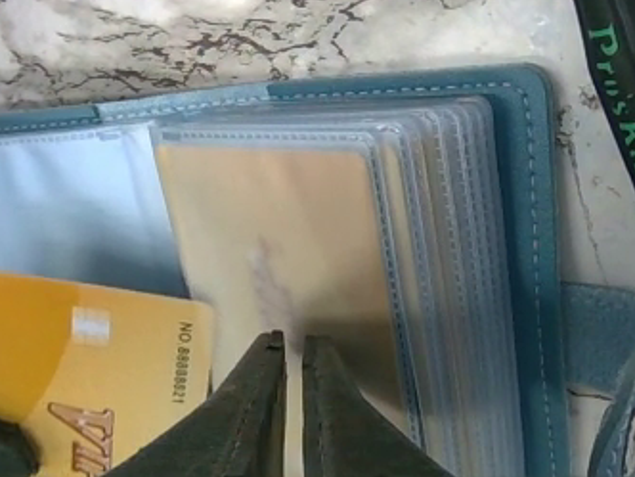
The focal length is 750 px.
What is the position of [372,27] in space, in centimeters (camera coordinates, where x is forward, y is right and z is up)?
(14.1, 1.0, 3.9)

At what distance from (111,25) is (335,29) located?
0.061 m

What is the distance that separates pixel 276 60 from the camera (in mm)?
156

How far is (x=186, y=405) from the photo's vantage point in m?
0.179

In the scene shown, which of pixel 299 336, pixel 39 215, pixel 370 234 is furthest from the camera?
pixel 39 215

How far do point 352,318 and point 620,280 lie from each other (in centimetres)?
4.9

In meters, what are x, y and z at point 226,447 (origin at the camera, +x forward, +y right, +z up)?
(0.090, -0.011, -0.025)

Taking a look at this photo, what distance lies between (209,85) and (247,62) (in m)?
0.013

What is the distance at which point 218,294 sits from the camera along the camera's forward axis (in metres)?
0.164

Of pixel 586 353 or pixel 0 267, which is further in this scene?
pixel 0 267

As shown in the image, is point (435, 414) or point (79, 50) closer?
point (435, 414)

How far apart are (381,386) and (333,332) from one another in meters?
0.014

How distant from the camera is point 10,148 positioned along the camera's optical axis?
6.90 inches

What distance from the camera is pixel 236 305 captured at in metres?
0.162

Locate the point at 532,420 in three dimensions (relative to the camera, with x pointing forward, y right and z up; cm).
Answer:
(15.1, 4.4, -3.7)

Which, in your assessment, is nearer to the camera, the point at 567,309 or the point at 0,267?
the point at 567,309

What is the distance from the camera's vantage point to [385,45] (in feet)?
0.463

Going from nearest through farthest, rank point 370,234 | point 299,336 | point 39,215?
1. point 370,234
2. point 299,336
3. point 39,215

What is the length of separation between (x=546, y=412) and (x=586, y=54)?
0.073 metres

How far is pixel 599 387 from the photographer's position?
143mm

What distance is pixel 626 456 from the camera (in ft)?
0.431

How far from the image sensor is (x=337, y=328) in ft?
0.477

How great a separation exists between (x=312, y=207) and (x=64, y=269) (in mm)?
77
